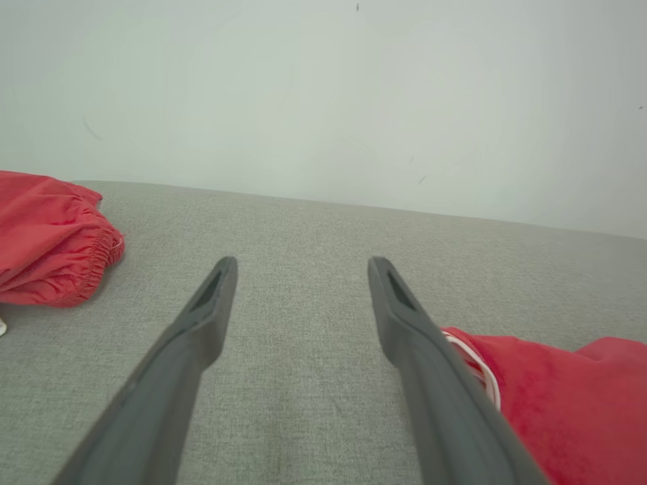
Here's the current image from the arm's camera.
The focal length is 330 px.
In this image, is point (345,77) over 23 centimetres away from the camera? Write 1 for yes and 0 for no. 1
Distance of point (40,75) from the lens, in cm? about 44.1 centimetres
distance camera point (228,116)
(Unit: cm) about 50.8 centimetres
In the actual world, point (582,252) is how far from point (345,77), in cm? about 40.4 centimetres
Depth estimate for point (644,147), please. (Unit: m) about 0.637 metres
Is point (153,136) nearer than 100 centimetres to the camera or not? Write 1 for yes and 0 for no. 1
